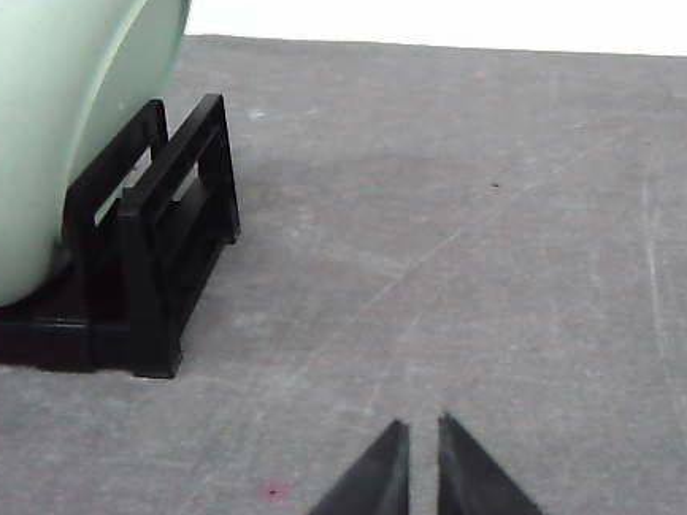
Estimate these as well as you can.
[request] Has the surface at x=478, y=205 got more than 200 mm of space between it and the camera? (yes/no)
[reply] yes
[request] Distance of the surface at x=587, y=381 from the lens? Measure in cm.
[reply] roughly 29 cm
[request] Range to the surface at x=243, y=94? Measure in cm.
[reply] roughly 58 cm
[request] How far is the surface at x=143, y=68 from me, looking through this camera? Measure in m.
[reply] roughly 0.31 m
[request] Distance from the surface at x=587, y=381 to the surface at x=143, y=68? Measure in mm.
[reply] roughly 227 mm
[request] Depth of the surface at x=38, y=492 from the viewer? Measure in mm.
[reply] roughly 257 mm
